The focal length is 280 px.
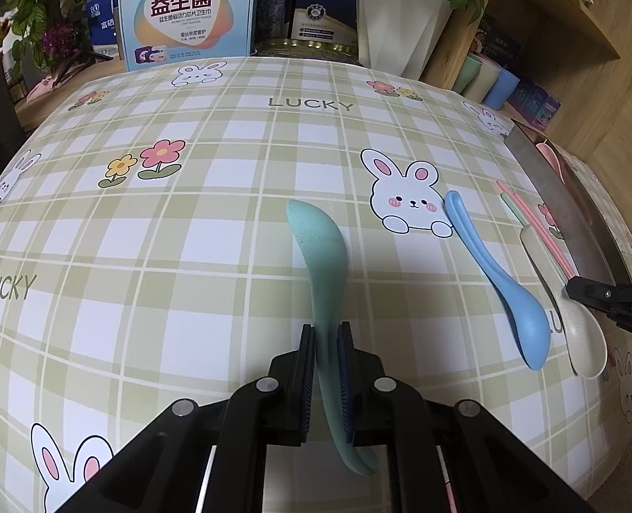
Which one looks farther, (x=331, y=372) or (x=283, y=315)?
(x=283, y=315)

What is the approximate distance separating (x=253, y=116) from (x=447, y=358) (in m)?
0.256

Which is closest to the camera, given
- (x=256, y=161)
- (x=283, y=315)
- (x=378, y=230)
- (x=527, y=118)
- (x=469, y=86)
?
(x=283, y=315)

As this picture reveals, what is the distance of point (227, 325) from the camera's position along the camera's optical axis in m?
0.131

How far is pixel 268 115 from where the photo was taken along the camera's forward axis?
0.792 ft

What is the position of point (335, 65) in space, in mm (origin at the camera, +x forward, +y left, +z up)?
(357, -28, 300)

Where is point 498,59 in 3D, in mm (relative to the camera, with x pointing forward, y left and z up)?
(508, -519, 574)

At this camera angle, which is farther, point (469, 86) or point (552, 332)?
point (469, 86)

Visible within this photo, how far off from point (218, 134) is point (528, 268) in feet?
0.963

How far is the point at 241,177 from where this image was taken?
0.188 metres

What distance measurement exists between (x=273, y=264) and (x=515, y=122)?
1.259ft

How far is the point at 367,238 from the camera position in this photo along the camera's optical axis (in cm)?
17.3

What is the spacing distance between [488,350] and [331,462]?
114 mm

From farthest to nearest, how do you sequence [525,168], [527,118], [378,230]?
[527,118] > [525,168] > [378,230]

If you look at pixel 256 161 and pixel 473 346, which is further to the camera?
pixel 256 161

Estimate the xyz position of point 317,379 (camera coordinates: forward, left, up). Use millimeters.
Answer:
(121, 0, -58)

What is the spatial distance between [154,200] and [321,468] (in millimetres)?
191

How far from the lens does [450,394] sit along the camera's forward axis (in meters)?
0.124

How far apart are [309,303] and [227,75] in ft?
1.075

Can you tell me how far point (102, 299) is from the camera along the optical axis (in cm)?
12.4

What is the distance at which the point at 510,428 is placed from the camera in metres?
0.112

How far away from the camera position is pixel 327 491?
0.092m

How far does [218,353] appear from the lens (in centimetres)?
12.2
